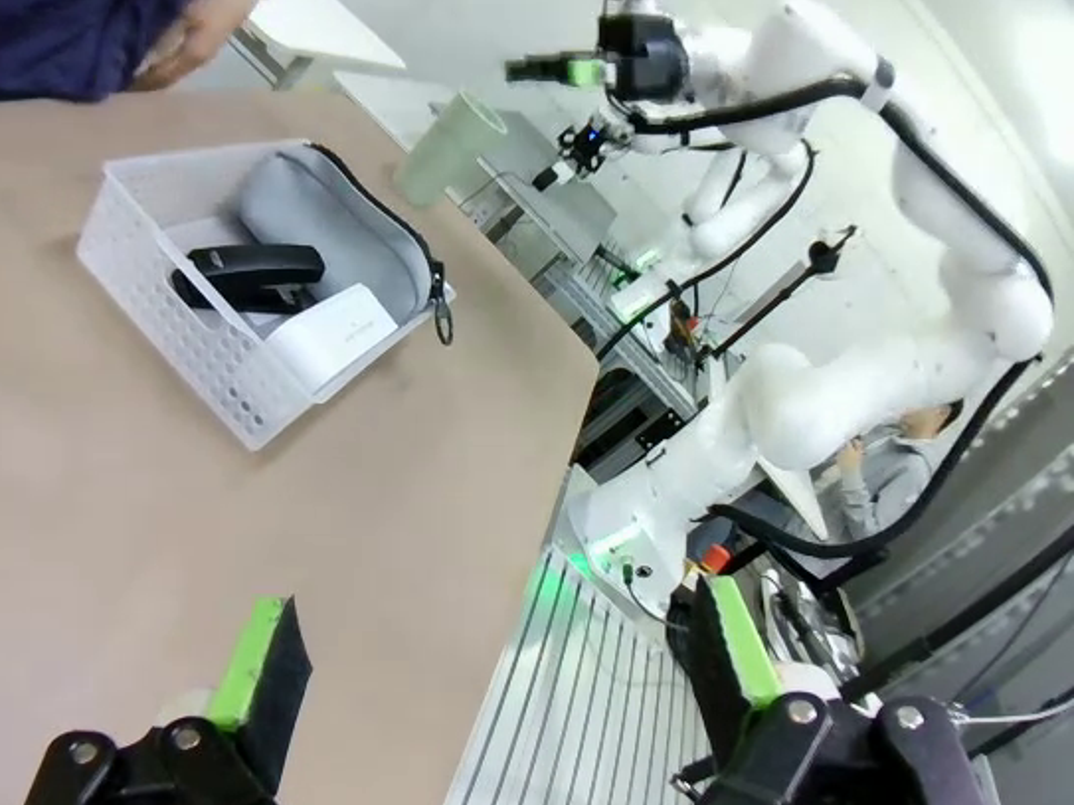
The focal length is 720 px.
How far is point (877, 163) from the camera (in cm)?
243.7
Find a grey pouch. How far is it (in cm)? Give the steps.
Location: (303, 196)
Edges: (314, 295), (392, 213)
Size in pixels = √((392 − 314)² + (295 − 213)²) = 113 px
Actual size ≈ 9.8 cm
Distance from the camera = focal length × actual size ÷ size in pixels = 720 × 9.8 ÷ 113 = 62.4 cm
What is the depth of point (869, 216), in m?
2.515
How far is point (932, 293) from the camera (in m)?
2.512
